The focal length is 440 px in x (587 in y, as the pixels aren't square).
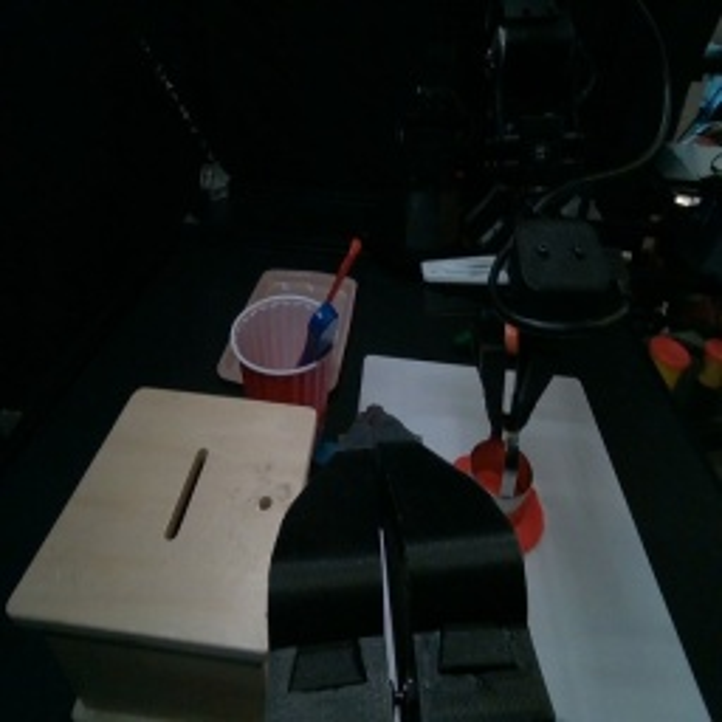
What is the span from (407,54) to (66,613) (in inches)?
27.63

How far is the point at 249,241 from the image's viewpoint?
0.719m

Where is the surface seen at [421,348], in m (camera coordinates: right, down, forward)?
(0.074, -0.015, 0.556)

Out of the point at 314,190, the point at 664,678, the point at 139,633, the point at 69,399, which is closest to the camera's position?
the point at 139,633

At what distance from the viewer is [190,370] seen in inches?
20.59

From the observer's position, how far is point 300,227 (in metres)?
0.749

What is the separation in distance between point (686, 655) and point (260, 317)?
1.330 ft

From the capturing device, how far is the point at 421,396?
49.9 centimetres

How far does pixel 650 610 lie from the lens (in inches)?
13.76

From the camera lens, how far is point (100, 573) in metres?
0.234

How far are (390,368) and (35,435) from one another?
38.7 centimetres

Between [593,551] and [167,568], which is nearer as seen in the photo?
[167,568]

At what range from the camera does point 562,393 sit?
0.508m

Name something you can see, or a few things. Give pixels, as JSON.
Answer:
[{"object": "wooden box", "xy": [170, 523]}, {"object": "cutter", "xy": [511, 478]}]

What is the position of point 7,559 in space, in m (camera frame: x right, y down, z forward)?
(-0.301, 0.124, 0.370)

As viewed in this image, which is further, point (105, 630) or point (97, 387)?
point (97, 387)

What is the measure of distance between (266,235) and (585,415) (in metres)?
0.512

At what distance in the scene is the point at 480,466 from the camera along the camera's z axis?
0.388 meters
